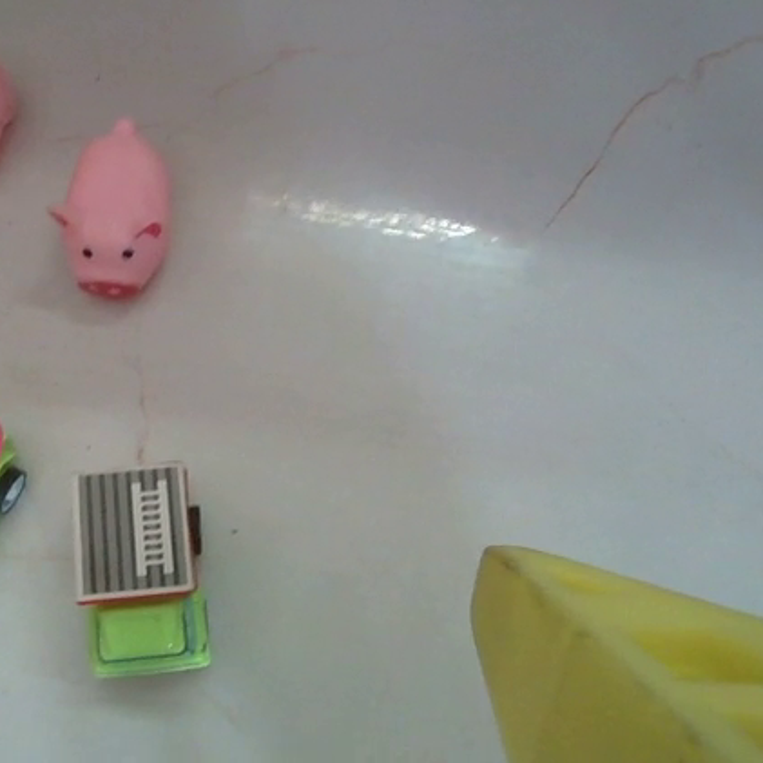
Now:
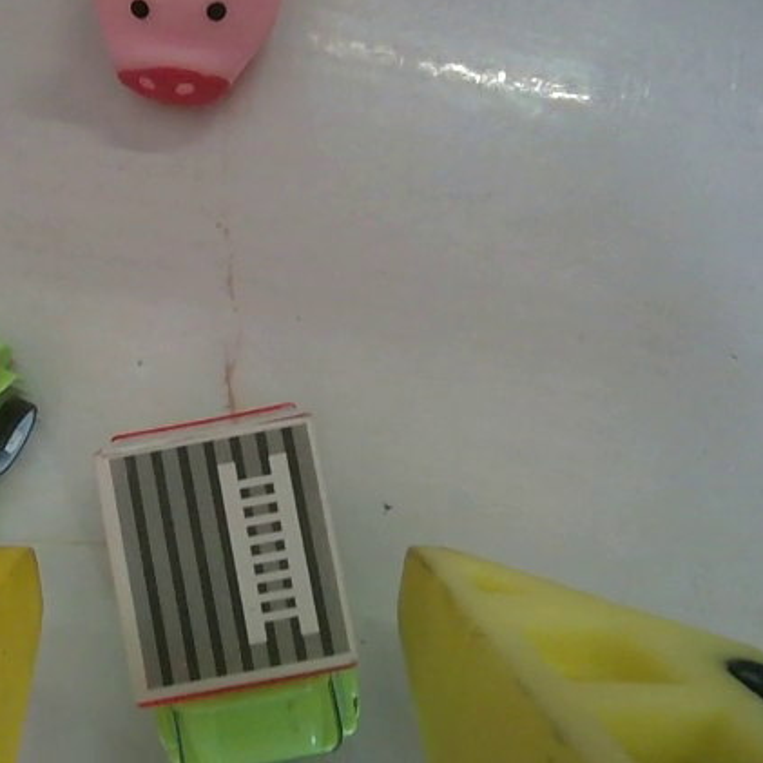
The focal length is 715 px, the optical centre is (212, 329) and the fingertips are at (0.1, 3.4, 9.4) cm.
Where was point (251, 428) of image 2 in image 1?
[149, 467]
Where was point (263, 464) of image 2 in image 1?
[154, 485]
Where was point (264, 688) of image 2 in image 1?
[142, 601]
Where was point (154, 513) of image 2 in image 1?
[97, 505]
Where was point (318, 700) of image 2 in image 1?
[173, 618]
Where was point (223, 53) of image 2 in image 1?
[134, 274]
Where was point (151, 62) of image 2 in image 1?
[94, 278]
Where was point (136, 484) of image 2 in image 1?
[90, 490]
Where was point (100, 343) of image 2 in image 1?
[64, 436]
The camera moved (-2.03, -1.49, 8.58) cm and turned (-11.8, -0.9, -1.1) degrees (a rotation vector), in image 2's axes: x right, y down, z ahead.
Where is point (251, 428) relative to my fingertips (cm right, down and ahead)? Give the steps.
Match in image 1: (149, 467)
Lens distortion: small
With the camera's turn undone = (149, 467) rotated by (11.8, 0.9, 1.1) degrees = (160, 317)
Disparity in y = 317 - 428 = -111 px
Pixels from centre = 317 - 329 = -12 px
Depth = (focal length * move down - pixels from centre * move ahead) / disparity = (715 * (-1.49) - (-12) * 8.58) / (-111) = (-1065.35 - (-102.96)) / (-111) = -962.39 / (-111) = 8.7 cm
Right of the camera = (x - centre x) * depth / focal length = (251 - 212) * 8.7 / 715 = 0.5 cm
Down from the camera = (y - centre y) * depth / focal length = (428 - 329) * 8.7 / 715 = 1.2 cm
From the fingertips = (right, down, depth) - fingertips = (0.5, 1.2, 8.7) - (0.1, 3.4, 9.4) = (0.4, -2.2, -0.7) cm
Between the fingers? no
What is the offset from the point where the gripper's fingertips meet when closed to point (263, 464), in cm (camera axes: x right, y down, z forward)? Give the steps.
Match in image 1: (154, 485)
Lens distortion: small
With the camera's turn undone = (154, 485) rotated by (11.8, 0.9, 1.1) degrees = (165, 334)
Disparity in y = 334 - 464 = -130 px
Pixels from centre = 334 - 329 = 5 px
Depth = (focal length * move down - pixels from centre * move ahead) / disparity = (715 * (-1.49) - 5 * 8.58) / (-130) = (-1065.35 - 42.9) / (-130) = -1108.25 / (-130) = 8.5 cm
Right of the camera = (x - centre x) * depth / focal length = (263 - 212) * 8.5 / 715 = 0.6 cm
Down from the camera = (y - centre y) * depth / focal length = (464 - 329) * 8.5 / 715 = 1.6 cm
From the fingertips = (right, down, depth) - fingertips = (0.6, 1.6, 8.5) - (0.1, 3.4, 9.4) = (0.5, -1.8, -0.9) cm
Between the fingers? no
